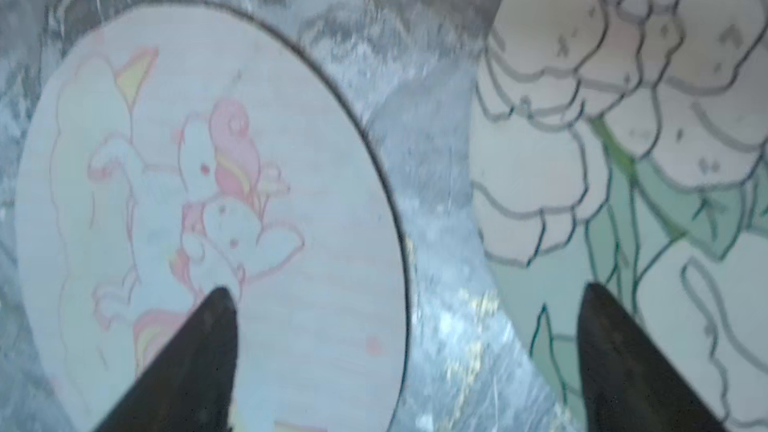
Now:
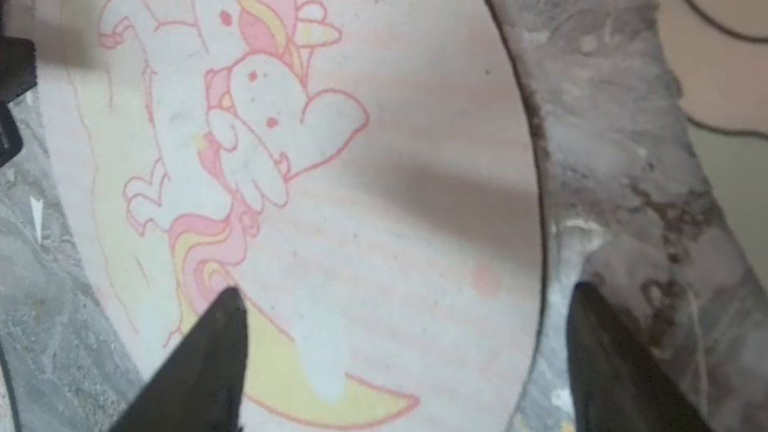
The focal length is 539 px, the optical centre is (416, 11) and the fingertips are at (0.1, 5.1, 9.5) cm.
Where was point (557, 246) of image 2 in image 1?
[419, 324]
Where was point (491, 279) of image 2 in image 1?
[378, 345]
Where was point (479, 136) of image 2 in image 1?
[373, 257]
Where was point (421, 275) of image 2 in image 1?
[333, 345]
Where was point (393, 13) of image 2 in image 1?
[325, 179]
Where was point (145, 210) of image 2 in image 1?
[113, 308]
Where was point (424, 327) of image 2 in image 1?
[333, 381]
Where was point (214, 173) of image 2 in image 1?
[182, 278]
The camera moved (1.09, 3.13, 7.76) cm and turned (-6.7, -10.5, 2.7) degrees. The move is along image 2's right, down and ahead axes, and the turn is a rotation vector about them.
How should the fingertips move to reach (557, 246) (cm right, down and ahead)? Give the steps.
Match in image 1: (419, 324)
Lens distortion: small
Without the rotation = (419, 324) rotated by (6.7, 10.5, -2.7) degrees = (529, 247)
Parallax in x = 529 - 557 = -28 px
Pixels from centre = 529 - 416 = 113 px
Depth = (focal length * move right - pixels from centre * move ahead) / parallax = (539 * 1.09 - 113 * 7.76) / (-28) = (587.51 - 876.88) / (-28) = -289.37 / (-28) = 10.3 cm
Right of the camera ≈ 2.7 cm
Down from the camera ≈ 4.2 cm
From the fingertips = (right, down, depth) - fingertips = (2.7, 4.2, 10.3) - (0.1, 5.1, 9.5) = (2.6, -0.9, 0.8) cm
If I closed now, would that point be between the fingertips? maybe
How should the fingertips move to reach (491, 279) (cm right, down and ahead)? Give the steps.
Match in image 1: (378, 345)
Lens distortion: small, but non-square pixels can throw off triangulation
Depth ≈ 10.7 cm
Right of the camera ≈ 1.5 cm
Down from the camera ≈ 5.0 cm
From the fingertips = (right, down, depth) - fingertips = (1.5, 5.0, 10.7) - (0.1, 5.1, 9.5) = (1.4, -0.1, 1.2) cm
If I closed now, would that point be between the fingertips? maybe
